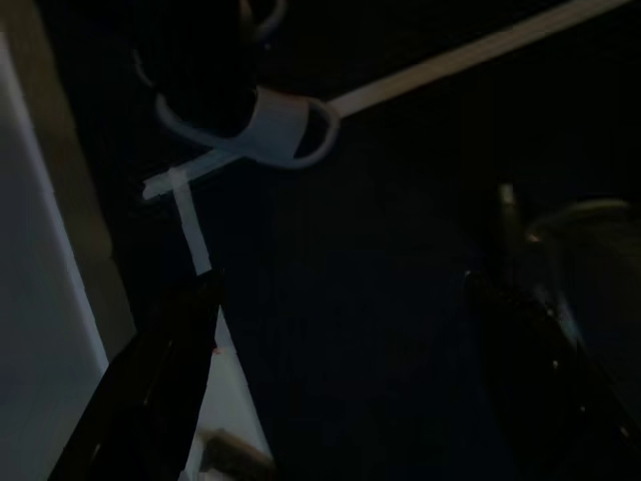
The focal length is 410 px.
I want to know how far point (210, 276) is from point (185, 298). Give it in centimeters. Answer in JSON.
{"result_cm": 0.9}

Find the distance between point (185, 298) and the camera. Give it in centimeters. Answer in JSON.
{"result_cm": 7.9}

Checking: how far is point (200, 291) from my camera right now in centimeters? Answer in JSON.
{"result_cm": 7.9}

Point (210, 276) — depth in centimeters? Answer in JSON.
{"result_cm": 8.7}

